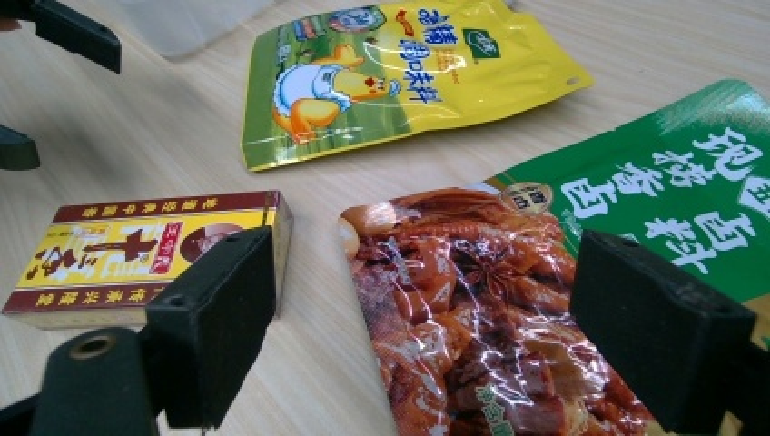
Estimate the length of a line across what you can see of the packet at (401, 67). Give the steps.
True size ≈ 20.0 cm
Edges: (247, 101), (549, 36)
Size in pixels = √((549 - 247)² + (101 - 36)²) = 309 px
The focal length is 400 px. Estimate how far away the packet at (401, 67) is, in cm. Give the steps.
Depth = focal length · true size / size in pixels = 400 · 20.0 / 309 = 25.9 cm
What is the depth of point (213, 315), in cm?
6.7
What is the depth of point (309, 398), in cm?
16.3
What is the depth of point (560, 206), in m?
0.188
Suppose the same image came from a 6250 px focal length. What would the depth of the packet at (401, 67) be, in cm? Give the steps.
Depth = focal length · true size / size in pixels = 6250 · 20.0 / 309 = 404.5 cm
